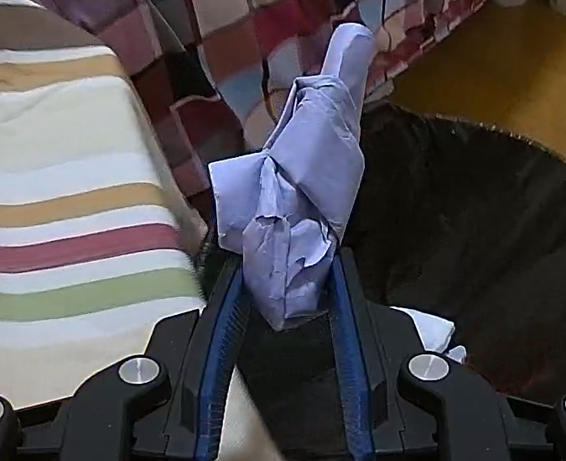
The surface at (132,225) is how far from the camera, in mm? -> The surface at (132,225) sits about 180 mm away.
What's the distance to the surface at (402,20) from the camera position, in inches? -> Its depth is about 30.0 in.
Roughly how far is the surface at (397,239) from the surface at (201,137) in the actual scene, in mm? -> Close to 255 mm.
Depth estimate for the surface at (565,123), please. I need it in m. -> 1.142 m from the camera.
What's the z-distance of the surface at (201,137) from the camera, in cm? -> Approximately 52.2 cm.
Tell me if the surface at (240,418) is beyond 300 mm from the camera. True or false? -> false
